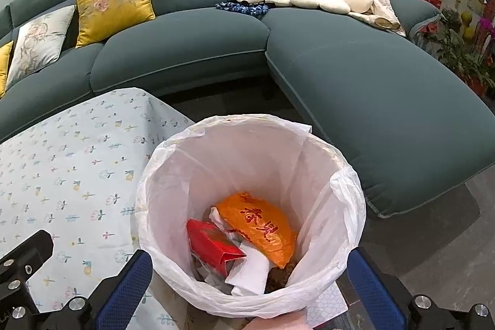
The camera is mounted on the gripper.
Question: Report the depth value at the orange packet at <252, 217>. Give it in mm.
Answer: The z-distance from the camera to the orange packet at <252, 217> is 388 millimetres.

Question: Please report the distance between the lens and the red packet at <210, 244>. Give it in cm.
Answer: The red packet at <210, 244> has a depth from the camera of 33.8 centimetres.

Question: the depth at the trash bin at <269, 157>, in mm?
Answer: The estimated depth of the trash bin at <269, 157> from the camera is 376 millimetres.

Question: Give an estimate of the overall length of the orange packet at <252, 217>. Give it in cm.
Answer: The longest measurement of the orange packet at <252, 217> is around 14.2 centimetres.

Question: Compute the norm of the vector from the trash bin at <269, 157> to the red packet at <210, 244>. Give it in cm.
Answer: The trash bin at <269, 157> and the red packet at <210, 244> sit about 15.8 centimetres from each other.

